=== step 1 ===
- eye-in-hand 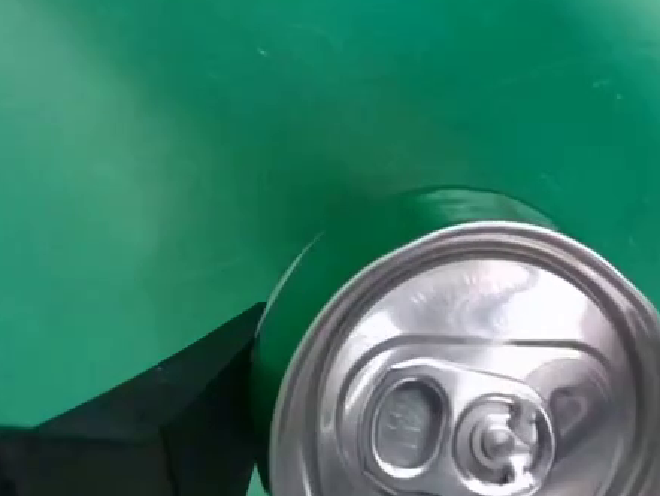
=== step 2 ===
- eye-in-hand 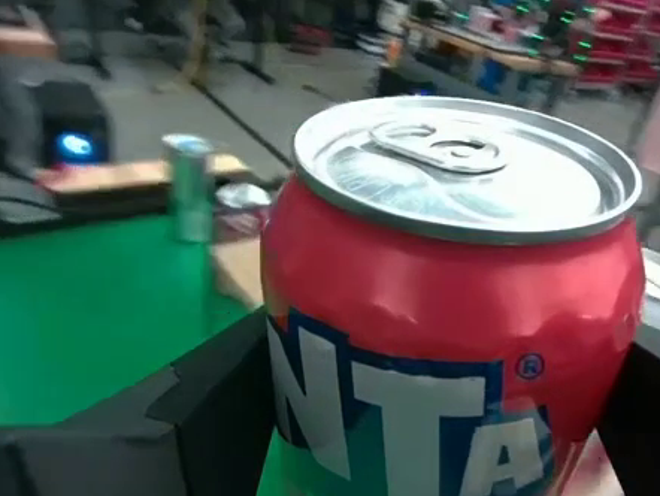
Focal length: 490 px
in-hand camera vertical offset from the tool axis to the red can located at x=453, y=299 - 1 inch up
